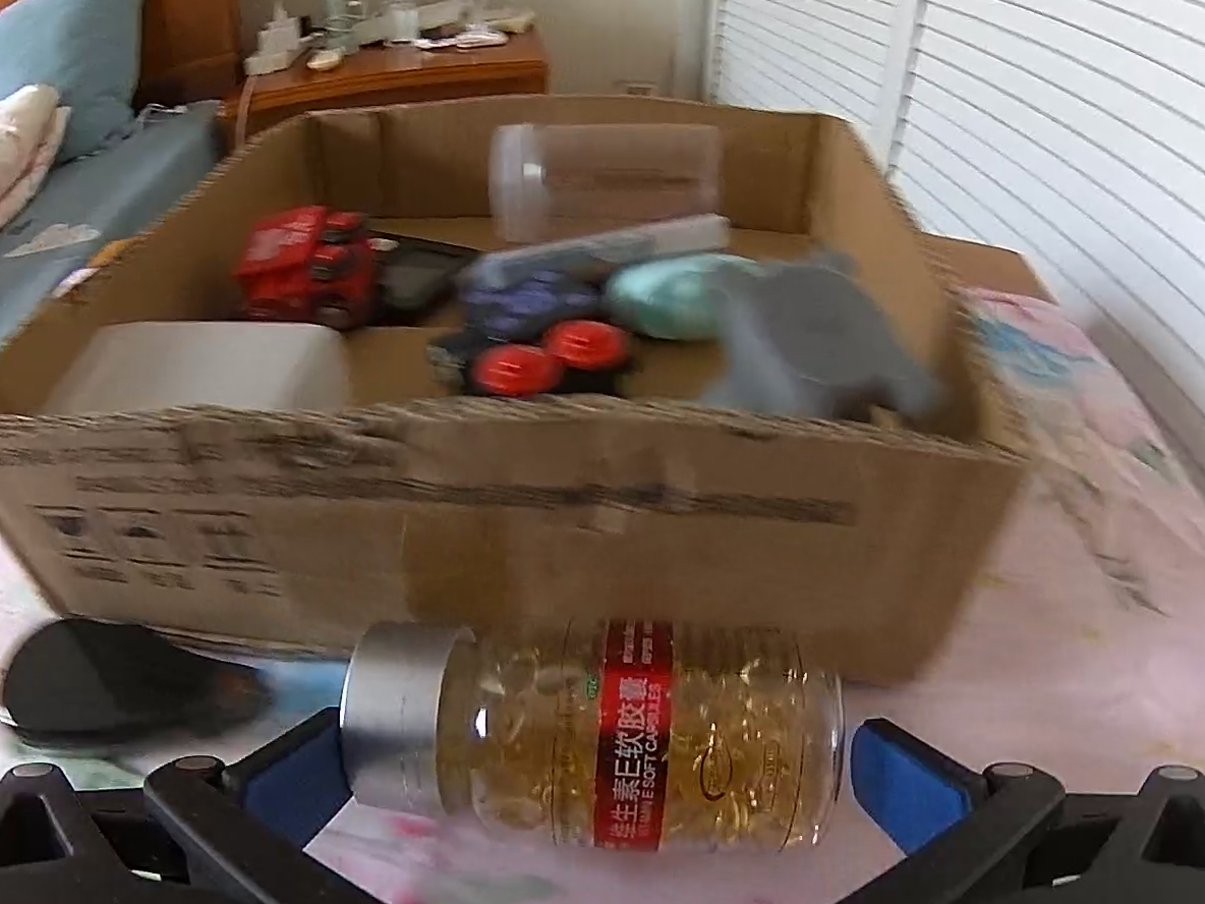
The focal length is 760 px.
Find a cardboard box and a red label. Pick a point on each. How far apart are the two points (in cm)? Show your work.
Cardboard box: at (242, 528), depth ≈ 14.7 cm
Red label: at (633, 698), depth ≈ 13.0 cm
Offset across the image ≈ 8.7 cm
Depth offset = 14.7 − 13.0 = 1.7 cm
Distance = √(offset across the image² + depth offset²) = √(8.7² + 1.7²) = 8.9 cm
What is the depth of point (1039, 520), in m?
0.218
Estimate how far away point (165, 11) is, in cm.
82.5
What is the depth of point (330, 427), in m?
0.127
